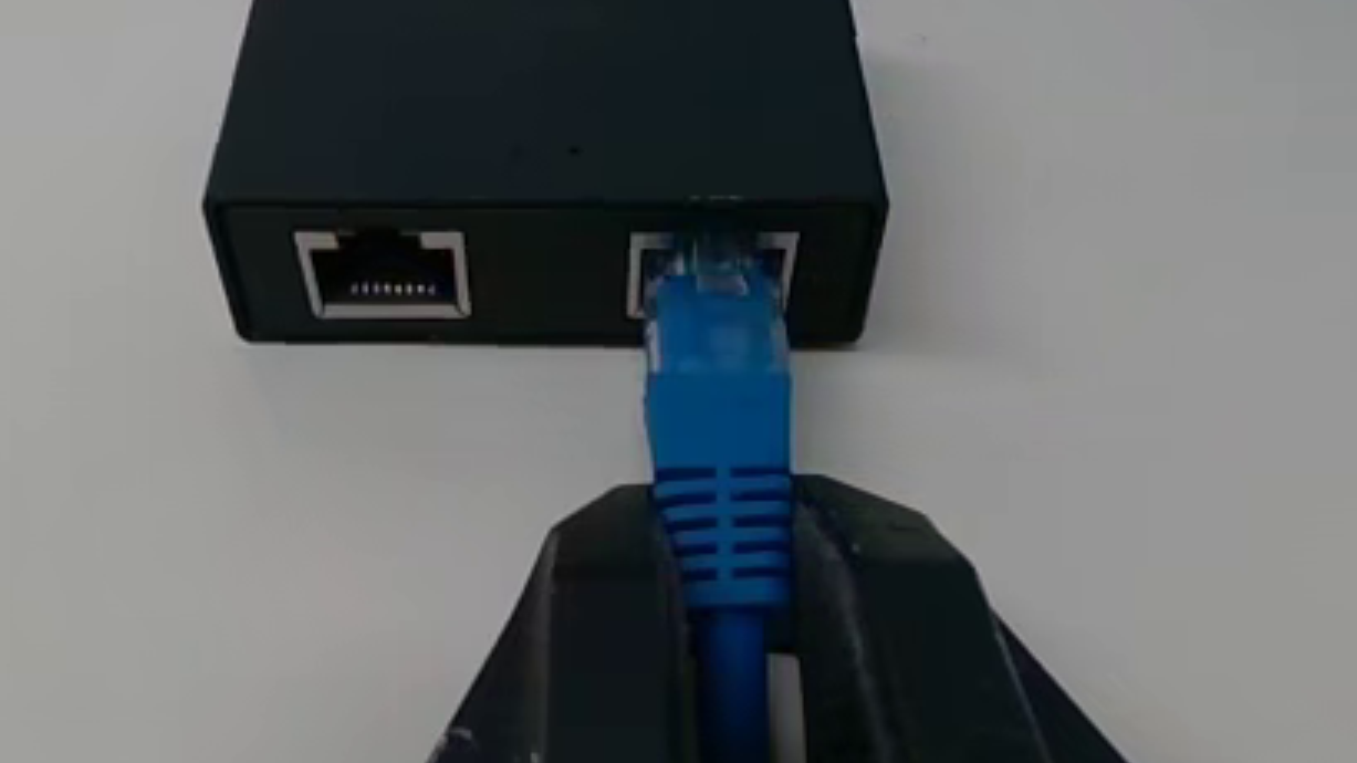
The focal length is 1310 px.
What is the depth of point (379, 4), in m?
0.116
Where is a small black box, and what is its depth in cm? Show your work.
Position in the image: (542, 77)
Opposite edges: (223, 116), (870, 116)
Apparent size = 870 - 223 = 647 px
Actual size ≈ 5.4 cm
Distance = focal length × actual size / apparent size = 1310 × 5.4 / 647 = 10.9 cm
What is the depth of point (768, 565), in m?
0.092
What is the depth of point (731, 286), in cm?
10.4
